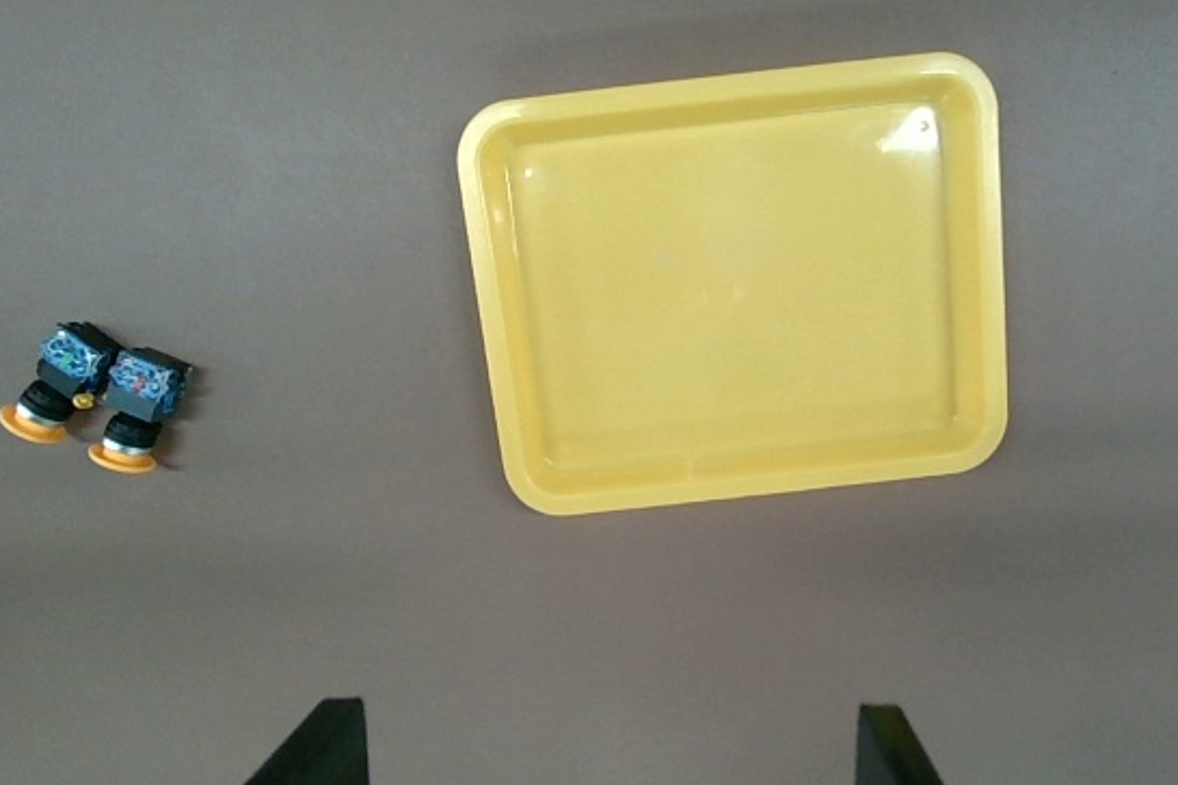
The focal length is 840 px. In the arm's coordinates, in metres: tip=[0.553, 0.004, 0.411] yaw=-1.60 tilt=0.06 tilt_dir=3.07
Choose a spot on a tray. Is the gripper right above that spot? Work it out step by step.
Tray: at (740, 273)
Where the gripper would land: (654, 402)
Gap right in the image ≈ 0.058 m
Gap up in the image ≈ 0.086 m
Image right, in the arm's axes = (cos(yaw), sin(yaw)) = (cos(-1.60), sin(-1.60)) = (-0.029, -1.000)
Image up, in the arm's axes = (-sin(yaw), cos(yaw)) = (1.000, -0.029)
Move = gap right × image right + gap up × image up = 0.058 × (-0.029, -1.000) + 0.086 × (1.000, -0.029) = (0.084, -0.060) m
Target = tip + move = (0.553, 0.004) + (0.084, -0.060) = (0.637, -0.056) m
Distance to move = √(0.084² + (-0.060)²) = 0.103 m
Lined up (within 0.02 m)? 0.103 ≥ 0.02, so no
